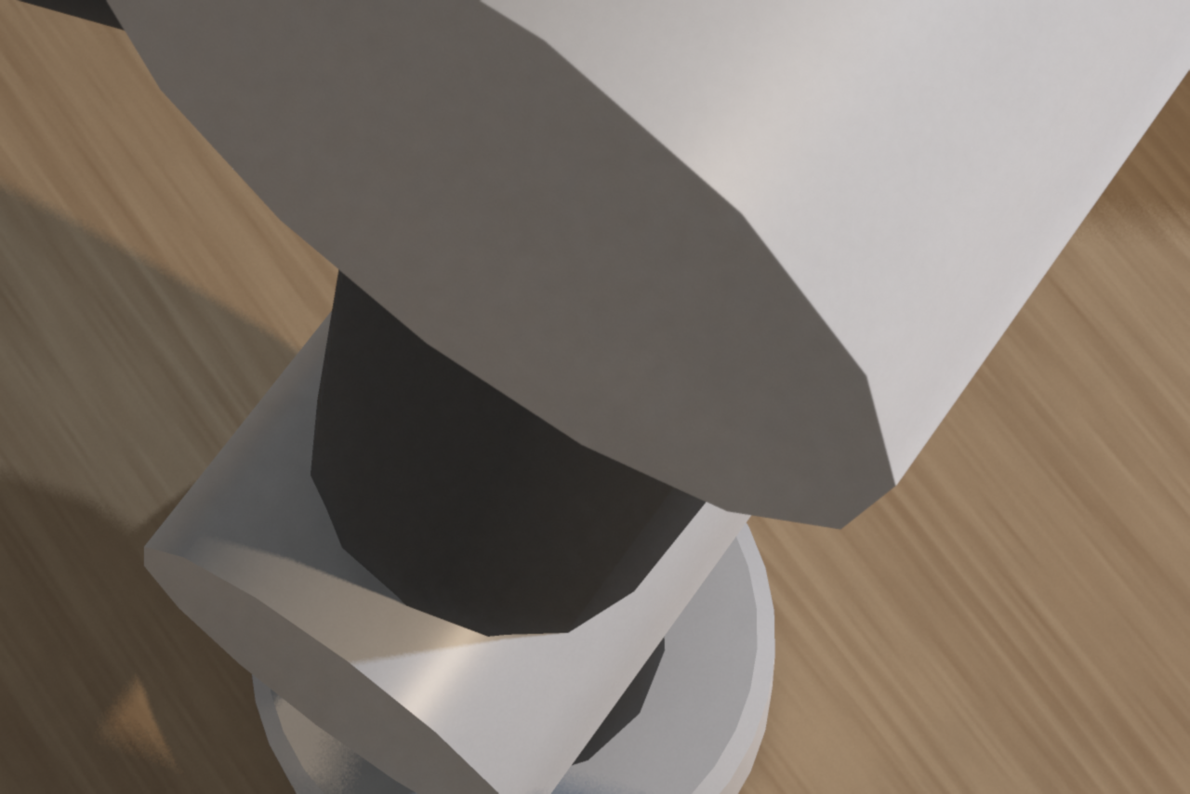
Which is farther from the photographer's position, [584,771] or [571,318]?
[584,771]

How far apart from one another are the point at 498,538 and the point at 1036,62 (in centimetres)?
20.5

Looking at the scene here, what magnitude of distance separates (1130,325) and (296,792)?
23.0cm

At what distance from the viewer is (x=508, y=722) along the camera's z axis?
1.657ft

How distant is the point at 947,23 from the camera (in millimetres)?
226

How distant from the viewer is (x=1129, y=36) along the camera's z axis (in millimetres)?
242

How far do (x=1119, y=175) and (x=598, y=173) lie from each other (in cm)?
49.5

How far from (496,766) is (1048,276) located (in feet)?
0.814

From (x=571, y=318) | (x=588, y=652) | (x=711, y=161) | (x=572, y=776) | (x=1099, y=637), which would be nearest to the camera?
(x=711, y=161)

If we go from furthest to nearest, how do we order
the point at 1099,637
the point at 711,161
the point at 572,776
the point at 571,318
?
the point at 1099,637 > the point at 572,776 > the point at 571,318 > the point at 711,161

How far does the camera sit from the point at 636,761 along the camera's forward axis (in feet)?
2.030

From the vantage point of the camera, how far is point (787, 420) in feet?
0.815

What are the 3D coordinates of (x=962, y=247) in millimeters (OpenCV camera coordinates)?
(30, -12, 233)

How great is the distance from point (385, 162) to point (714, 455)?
42 millimetres

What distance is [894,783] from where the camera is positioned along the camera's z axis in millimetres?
650

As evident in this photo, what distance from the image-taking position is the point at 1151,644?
0.660 meters

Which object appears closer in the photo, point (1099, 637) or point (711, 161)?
point (711, 161)

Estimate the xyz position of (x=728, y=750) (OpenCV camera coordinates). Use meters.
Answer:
(0.029, 0.077, 0.620)

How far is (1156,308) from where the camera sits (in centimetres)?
69.1

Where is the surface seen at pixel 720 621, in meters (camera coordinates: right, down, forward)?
(0.028, 0.050, 0.630)

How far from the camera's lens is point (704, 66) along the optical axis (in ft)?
0.710

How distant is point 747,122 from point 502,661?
29.4 centimetres
